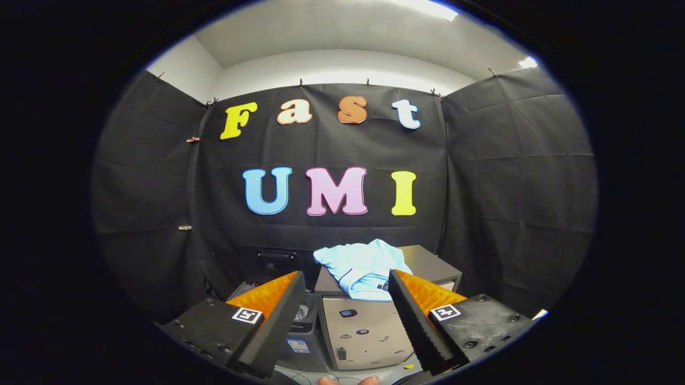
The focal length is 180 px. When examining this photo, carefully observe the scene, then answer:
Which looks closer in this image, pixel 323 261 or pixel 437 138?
pixel 323 261

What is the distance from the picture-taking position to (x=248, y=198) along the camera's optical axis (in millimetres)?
971

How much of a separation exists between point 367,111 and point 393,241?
0.991m

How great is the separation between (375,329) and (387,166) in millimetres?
957

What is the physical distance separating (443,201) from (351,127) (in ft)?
2.724

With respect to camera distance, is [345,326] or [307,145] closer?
[345,326]

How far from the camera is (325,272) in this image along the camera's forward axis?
1.455ft

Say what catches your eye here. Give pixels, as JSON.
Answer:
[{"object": "washing machine", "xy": [307, 337]}, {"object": "grey cabinet", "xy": [364, 331]}, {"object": "pale blue shirt", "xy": [362, 267]}]

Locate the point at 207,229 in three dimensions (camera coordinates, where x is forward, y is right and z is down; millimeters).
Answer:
(939, -1004, 240)

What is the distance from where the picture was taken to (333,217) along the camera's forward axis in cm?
101.5

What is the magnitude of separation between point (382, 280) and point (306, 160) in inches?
33.85

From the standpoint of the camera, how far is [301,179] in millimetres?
1001

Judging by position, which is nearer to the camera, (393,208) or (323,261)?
(323,261)

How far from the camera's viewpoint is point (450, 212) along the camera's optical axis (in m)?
1.017

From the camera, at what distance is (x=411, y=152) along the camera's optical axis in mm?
1046

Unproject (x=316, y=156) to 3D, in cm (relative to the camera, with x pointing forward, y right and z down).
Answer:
(100.7, -19.1, -29.4)

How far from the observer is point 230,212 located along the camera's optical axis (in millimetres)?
960

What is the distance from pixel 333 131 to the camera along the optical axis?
3.329ft
